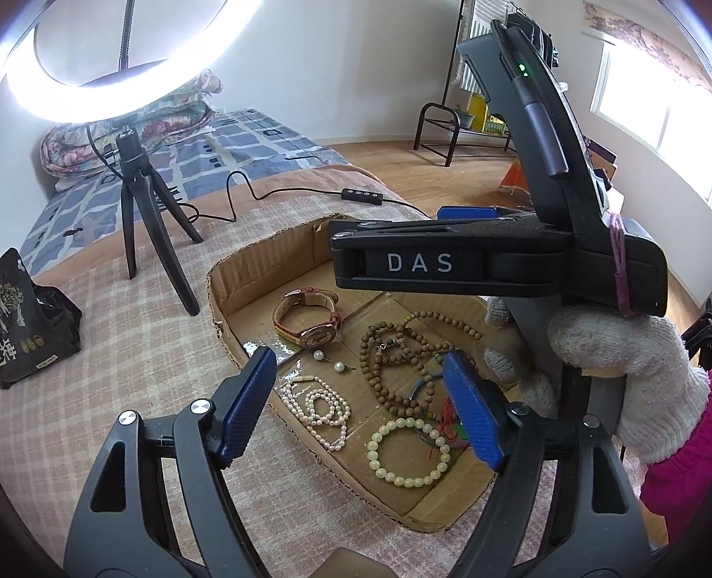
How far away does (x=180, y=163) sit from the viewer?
1.964 feet

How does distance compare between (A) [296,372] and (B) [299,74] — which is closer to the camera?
(A) [296,372]

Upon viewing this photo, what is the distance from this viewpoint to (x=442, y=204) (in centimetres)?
120.8

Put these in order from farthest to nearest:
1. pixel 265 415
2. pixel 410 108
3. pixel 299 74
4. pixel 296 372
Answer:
pixel 410 108 → pixel 299 74 → pixel 296 372 → pixel 265 415

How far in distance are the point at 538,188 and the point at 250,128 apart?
107.0 centimetres

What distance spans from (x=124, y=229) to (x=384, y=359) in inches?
12.71

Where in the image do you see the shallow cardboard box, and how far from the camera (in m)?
(249,276), 0.253 m

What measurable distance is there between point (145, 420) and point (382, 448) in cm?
16.8

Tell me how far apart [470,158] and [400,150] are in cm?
59.4

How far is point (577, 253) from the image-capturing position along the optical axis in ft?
0.205

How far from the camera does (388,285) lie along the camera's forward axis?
0.088m

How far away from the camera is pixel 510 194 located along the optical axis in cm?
138.2

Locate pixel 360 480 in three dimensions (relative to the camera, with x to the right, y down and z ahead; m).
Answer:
(0.003, 0.144, 0.159)

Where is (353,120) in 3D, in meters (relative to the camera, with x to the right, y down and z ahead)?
(-0.020, -1.077, 1.624)

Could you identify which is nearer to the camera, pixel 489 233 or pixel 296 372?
pixel 489 233

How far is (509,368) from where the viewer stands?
10.6 cm

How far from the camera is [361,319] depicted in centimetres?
26.7

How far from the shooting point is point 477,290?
0.074m
